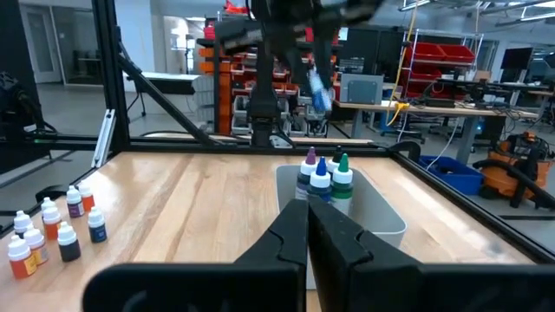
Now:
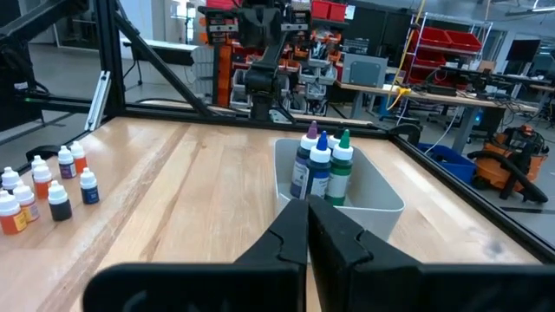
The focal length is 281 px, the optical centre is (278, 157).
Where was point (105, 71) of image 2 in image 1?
[110, 109]
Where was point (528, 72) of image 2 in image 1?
[524, 79]
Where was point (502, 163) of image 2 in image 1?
[508, 171]
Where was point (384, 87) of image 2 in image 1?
[382, 103]
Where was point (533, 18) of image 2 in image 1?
[523, 27]
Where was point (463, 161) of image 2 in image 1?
[469, 171]
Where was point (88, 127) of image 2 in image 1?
[94, 164]
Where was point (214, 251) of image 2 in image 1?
hidden
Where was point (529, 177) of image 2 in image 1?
[538, 183]
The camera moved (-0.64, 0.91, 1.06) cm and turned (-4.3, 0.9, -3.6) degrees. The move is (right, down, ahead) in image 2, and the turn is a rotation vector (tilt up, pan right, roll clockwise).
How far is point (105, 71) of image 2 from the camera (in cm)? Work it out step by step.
Match in image 1: (110, 109)
Lens distortion: small
With the camera's turn undone = (110, 109) rotated by (4.3, -0.9, 3.6) degrees = (105, 75)
Disparity in y = 75 - 71 = 4 px, too small to triangulate
Depth ~ 63.6 cm
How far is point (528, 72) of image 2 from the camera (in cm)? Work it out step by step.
Match in image 1: (524, 79)
Lens distortion: small
With the camera's turn undone = (524, 79) rotated by (4.3, -0.9, 3.6) degrees = (527, 73)
Disparity in x = 527 - 528 = -1 px, too small to triangulate
Depth ~ 372.0 cm
